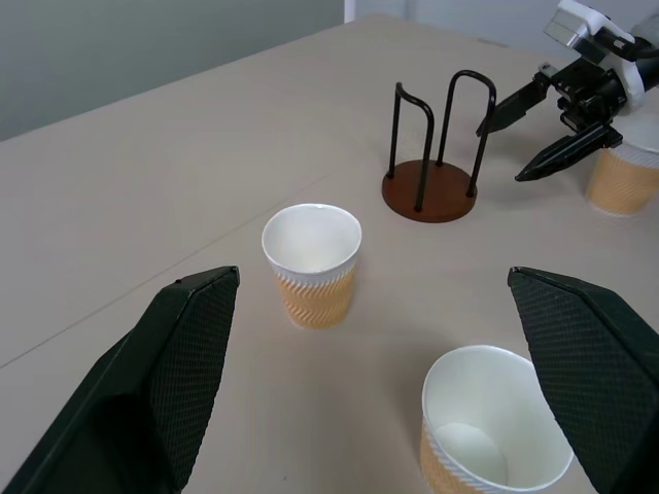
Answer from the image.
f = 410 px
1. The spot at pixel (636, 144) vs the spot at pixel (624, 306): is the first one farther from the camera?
Yes
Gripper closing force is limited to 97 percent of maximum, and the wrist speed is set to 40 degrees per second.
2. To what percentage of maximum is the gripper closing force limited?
97 percent
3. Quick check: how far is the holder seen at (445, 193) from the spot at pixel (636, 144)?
17.2 cm
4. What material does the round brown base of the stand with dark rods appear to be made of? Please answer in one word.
Wood
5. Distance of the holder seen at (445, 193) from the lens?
43.7 cm
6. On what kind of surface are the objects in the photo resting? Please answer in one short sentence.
The objects are resting on a plain, light-coloured tabletop.
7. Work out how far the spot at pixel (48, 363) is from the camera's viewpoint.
32.2 cm
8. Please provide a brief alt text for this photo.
Cups and a rod stand before robot grippers
